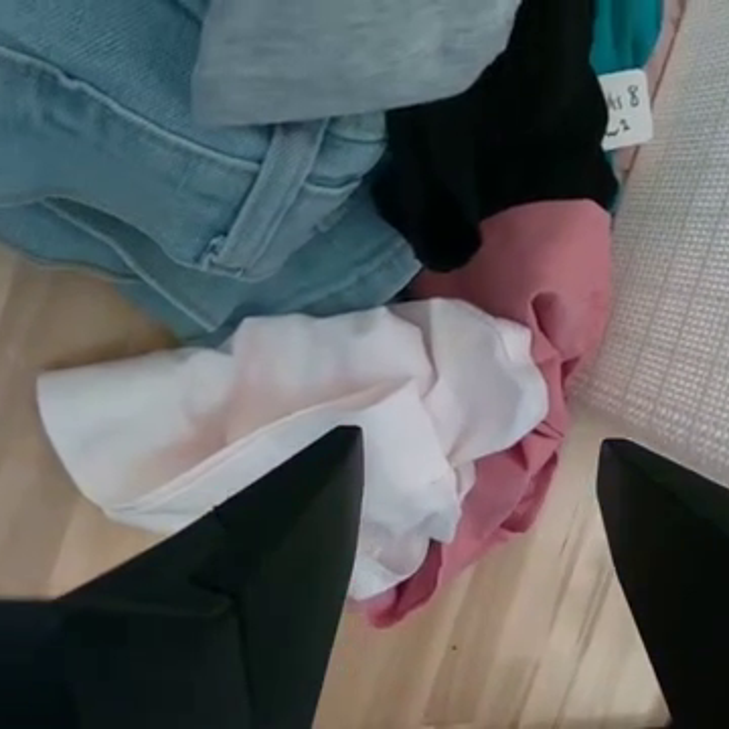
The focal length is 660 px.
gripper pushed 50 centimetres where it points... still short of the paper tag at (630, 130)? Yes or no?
no
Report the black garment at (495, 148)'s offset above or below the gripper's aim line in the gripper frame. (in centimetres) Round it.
5 centimetres up
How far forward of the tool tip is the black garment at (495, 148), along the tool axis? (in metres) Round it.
approx. 0.16 metres
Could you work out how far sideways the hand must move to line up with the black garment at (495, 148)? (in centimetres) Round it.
2 centimetres to the right
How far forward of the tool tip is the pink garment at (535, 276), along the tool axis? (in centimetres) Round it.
approx. 16 centimetres
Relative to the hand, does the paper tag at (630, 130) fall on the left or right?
right
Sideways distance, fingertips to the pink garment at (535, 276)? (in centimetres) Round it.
4 centimetres to the right
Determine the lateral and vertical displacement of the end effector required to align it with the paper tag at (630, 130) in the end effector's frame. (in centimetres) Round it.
9 centimetres to the right and 5 centimetres up
